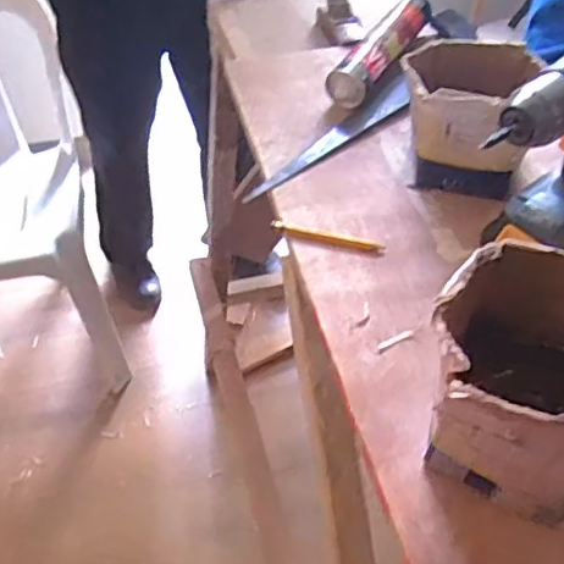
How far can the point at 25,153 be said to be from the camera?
149.4 centimetres

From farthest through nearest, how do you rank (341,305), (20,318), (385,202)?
(20,318) → (385,202) → (341,305)

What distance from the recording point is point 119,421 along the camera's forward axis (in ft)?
5.112

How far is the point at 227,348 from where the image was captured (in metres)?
1.218

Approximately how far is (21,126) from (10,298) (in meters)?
0.495

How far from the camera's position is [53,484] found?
145.6cm

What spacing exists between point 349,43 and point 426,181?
286 millimetres

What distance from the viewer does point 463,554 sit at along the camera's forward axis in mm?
461

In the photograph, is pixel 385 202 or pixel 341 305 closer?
pixel 341 305

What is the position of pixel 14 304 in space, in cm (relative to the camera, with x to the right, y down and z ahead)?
(-68.7, 5.0, 179.8)

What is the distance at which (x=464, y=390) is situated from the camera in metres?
0.403

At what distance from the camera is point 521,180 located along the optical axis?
653mm

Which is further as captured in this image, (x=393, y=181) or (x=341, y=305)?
(x=393, y=181)

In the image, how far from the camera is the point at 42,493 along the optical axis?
4.722 feet

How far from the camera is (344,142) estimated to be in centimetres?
72.3

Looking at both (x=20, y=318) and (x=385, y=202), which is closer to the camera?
(x=385, y=202)

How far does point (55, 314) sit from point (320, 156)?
1.195m

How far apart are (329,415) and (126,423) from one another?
1002mm

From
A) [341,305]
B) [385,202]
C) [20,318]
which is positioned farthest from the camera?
[20,318]

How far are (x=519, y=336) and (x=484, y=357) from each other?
0.030 metres

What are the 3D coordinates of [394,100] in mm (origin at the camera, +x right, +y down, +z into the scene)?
(127, -206, 755)

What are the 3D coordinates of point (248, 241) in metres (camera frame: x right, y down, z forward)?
(-0.065, -0.084, 1.342)

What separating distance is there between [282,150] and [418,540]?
40.6 cm
